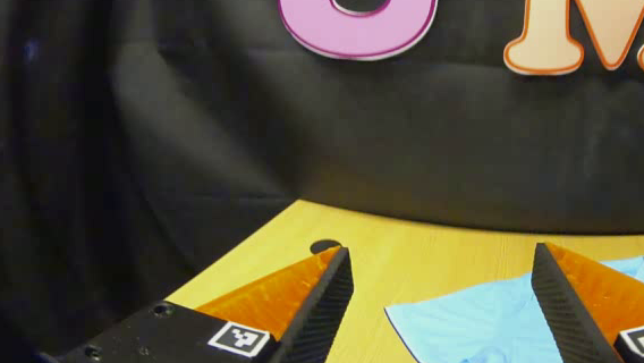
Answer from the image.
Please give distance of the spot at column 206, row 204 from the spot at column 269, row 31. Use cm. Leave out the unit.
43.0

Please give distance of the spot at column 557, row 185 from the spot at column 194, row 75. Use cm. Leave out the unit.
66.4

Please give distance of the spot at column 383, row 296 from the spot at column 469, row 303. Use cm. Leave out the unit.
11.4

